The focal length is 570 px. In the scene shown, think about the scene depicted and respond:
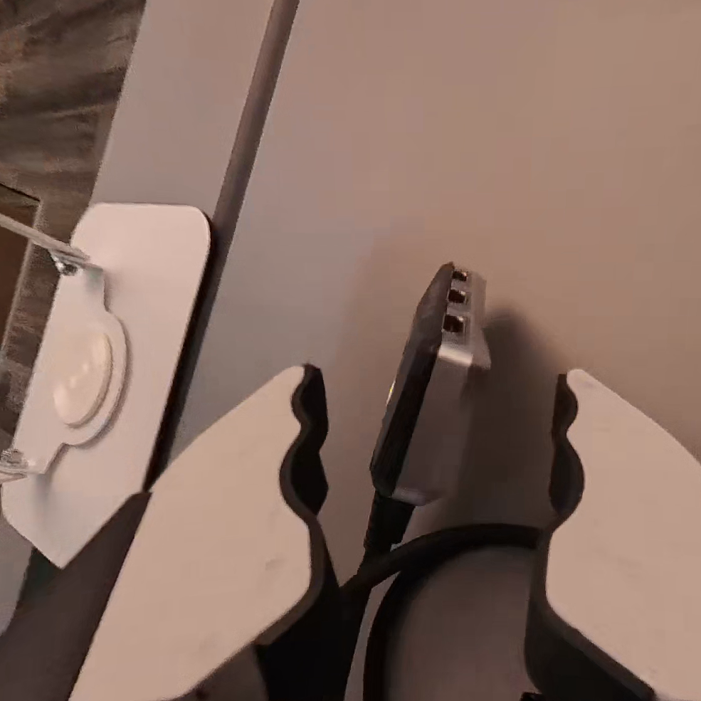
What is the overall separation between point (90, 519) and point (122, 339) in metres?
0.107

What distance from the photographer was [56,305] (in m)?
0.445

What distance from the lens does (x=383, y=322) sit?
245 mm

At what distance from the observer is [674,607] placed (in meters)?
0.064

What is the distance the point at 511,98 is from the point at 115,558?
215 mm

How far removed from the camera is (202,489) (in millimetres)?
93

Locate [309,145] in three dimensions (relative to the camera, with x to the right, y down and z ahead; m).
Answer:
(-0.016, -0.099, 0.305)

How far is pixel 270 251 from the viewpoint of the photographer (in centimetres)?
30.7

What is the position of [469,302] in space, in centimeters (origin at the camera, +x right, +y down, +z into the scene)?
(3.5, -1.2, 15.9)

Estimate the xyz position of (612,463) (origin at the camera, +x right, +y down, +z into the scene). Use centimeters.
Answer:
(4.5, 2.0, 9.0)

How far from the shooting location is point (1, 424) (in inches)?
94.65

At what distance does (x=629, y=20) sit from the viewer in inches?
7.91

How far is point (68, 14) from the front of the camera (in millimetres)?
2820

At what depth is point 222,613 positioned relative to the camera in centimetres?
7.1
